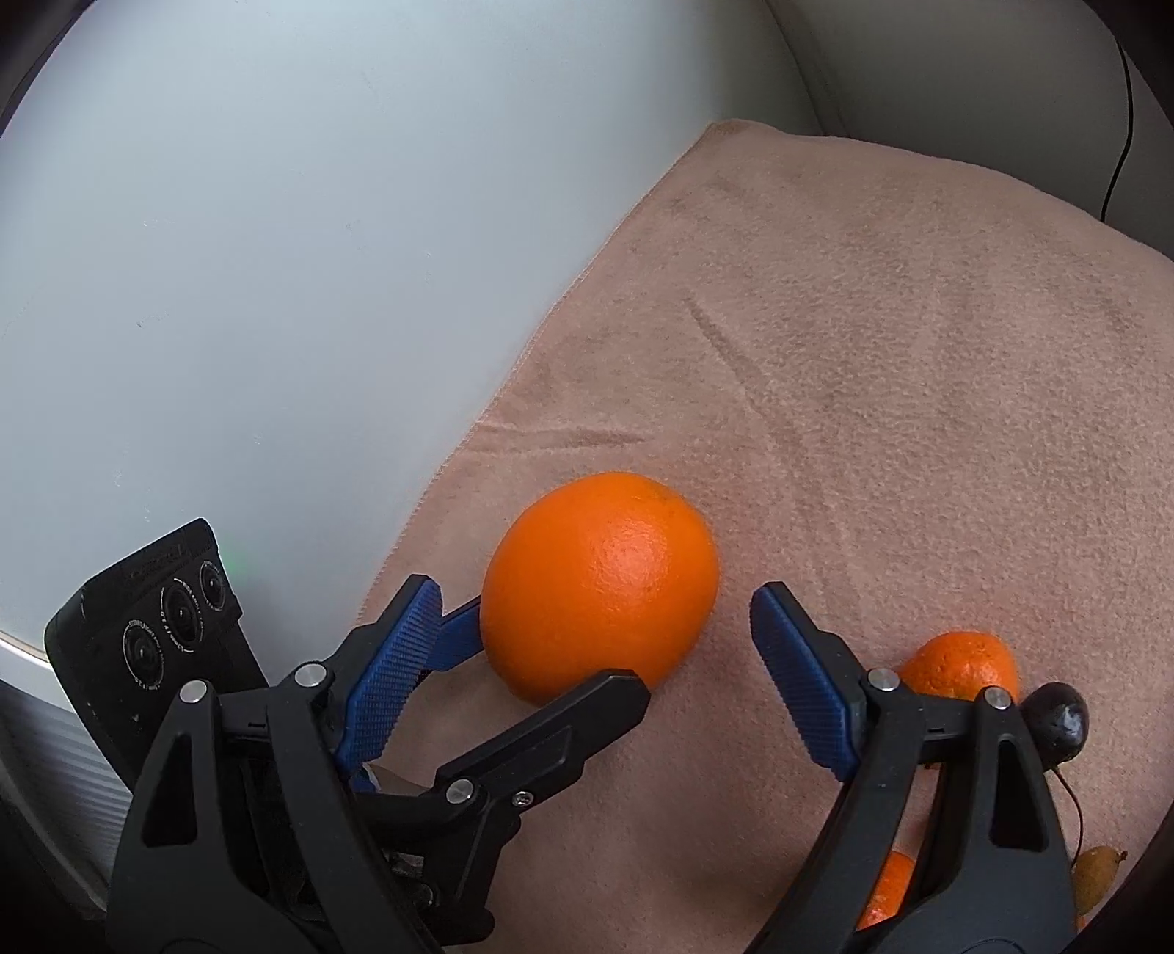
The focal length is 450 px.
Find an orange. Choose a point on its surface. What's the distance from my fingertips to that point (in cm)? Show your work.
Where the fingertips would meet: at (595, 587), depth ≈ 12.9 cm
Orange: at (605, 571), depth ≈ 10.6 cm
Forward = object depth - fingertip depth = 10.6 - 12.9 = -2.3 cm
Right of the fingertips ≈ 0.2 cm
Down from the fingertips ≈ -1.1 cm
Straight-line distance = √(forward² + right² + down²) = √((-2.3)² + 0.2² + (-1.1)²) = 2.6 cm
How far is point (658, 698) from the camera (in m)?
0.129
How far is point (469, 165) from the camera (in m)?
0.162
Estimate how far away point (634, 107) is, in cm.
19.1
